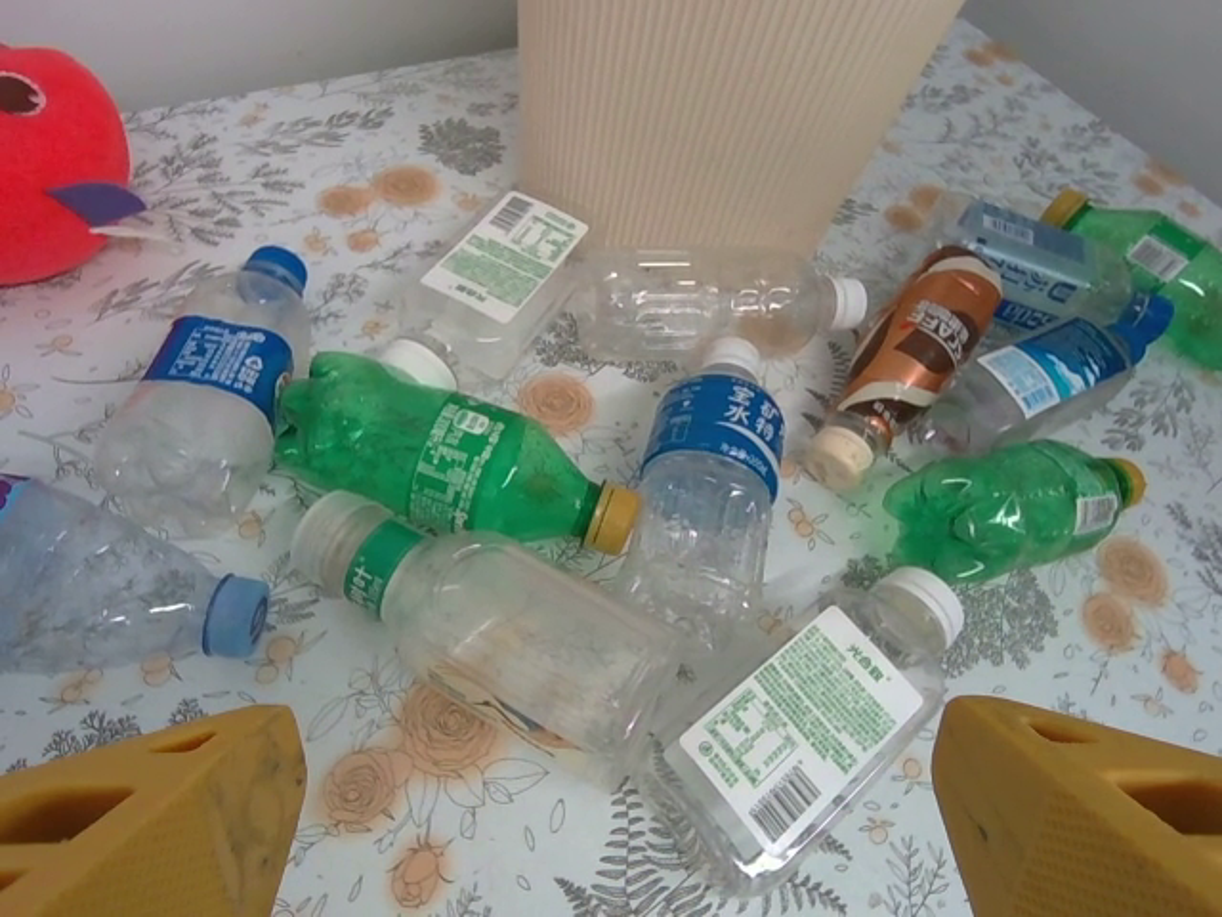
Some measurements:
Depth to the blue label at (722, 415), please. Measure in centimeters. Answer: 34 centimeters
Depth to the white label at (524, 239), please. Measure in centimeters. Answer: 41 centimeters
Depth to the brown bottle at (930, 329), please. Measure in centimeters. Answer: 40 centimeters
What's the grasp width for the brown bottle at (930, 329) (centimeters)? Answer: 5 centimeters
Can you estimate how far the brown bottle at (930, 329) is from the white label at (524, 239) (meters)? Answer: 0.23 meters
